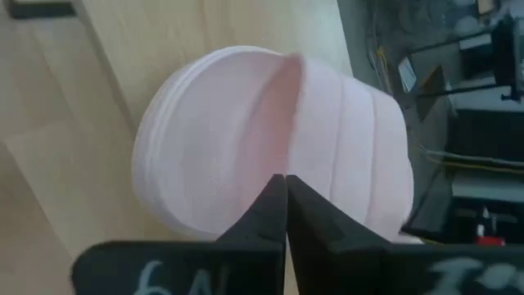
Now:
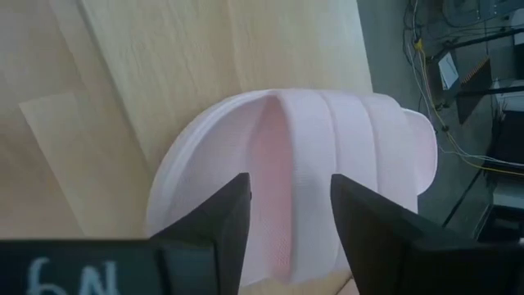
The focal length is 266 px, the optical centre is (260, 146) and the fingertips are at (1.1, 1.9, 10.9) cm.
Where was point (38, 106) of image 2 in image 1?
[26, 140]
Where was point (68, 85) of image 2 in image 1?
[56, 115]
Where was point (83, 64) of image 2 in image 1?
[70, 92]
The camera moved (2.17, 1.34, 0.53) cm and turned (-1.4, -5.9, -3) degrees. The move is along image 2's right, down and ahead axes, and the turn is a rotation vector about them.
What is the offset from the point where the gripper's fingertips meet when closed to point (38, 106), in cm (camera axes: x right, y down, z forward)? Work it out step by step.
Same point in image 1: (26, 140)
Lens distortion: small
With the camera's turn undone = (26, 140) rotated by (1.4, 5.9, 3) degrees = (71, 124)
Shift in x = 71 - 38 = 33 px
Pixels from centre = 71 - 260 = -189 px
Depth = (focal length × move right - pixels from centre × move ahead) / shift = (266 × 2.17 - (-189) × 0.53) / 33 = (577.22 - (-100.17)) / 33 = 677.39 / 33 = 20.5 cm
Right of the camera ≈ -17.4 cm
Down from the camera ≈ -3.1 cm
From the fingertips = (right, down, depth) - fingertips = (-17.4, -3.1, 20.5) - (1.1, 1.9, 10.9) = (-18.5, -5.0, 9.6) cm
Would closing now pinch that exact spot? no
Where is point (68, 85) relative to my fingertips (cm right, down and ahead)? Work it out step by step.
Same point in image 1: (56, 115)
Lens distortion: small
With the camera's turn undone = (56, 115) rotated by (1.4, 5.9, 3) degrees = (98, 101)
Shift in x = 98 - 68 = 30 px
Pixels from centre = 98 - 260 = -162 px
Depth = (focal length × move right - pixels from centre × move ahead) / shift = (266 × 2.17 - (-162) × 0.53) / 30 = (577.22 - (-85.86)) / 30 = 663.08 / 30 = 22.1 cm
Right of the camera ≈ -16.2 cm
Down from the camera ≈ -5.1 cm
From the fingertips = (right, down, depth) - fingertips = (-16.2, -5.1, 22.1) - (1.1, 1.9, 10.9) = (-17.3, -7.0, 11.2) cm
Would closing now pinch that exact spot? no
